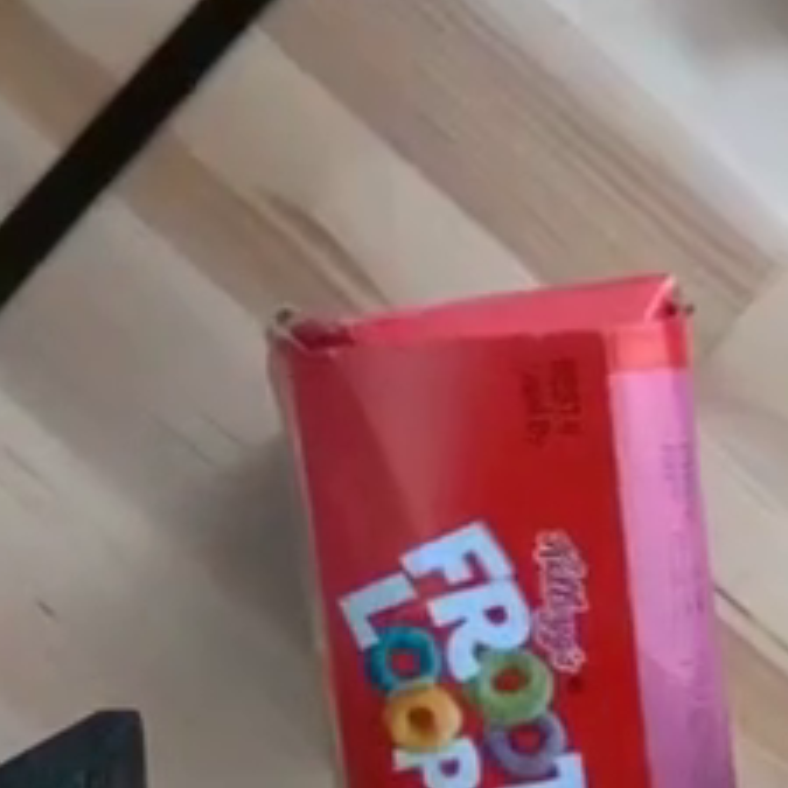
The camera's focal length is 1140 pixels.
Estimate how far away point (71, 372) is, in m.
0.223
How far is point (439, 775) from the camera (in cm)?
10.3
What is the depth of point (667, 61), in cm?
23.2
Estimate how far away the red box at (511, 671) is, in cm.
10.7
